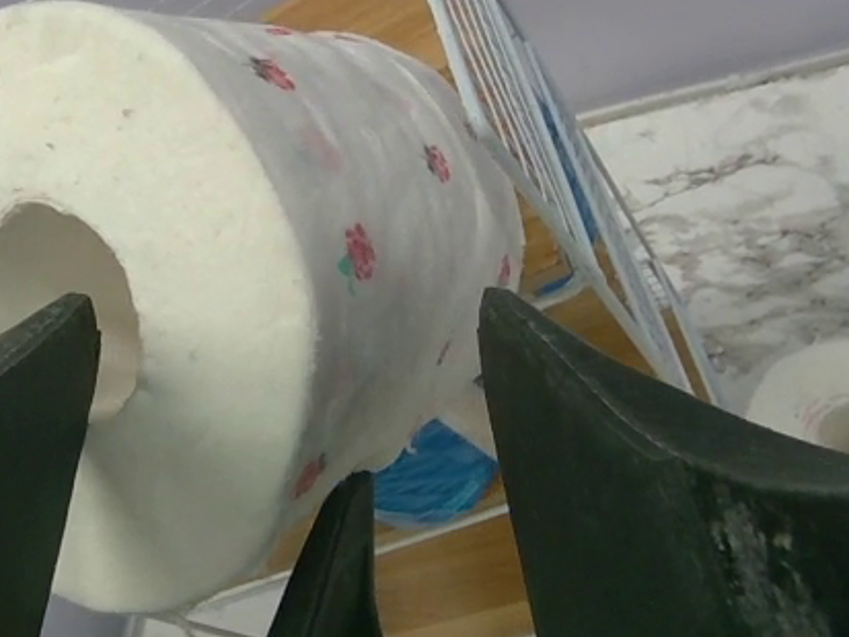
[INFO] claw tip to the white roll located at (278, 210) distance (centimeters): 3.7
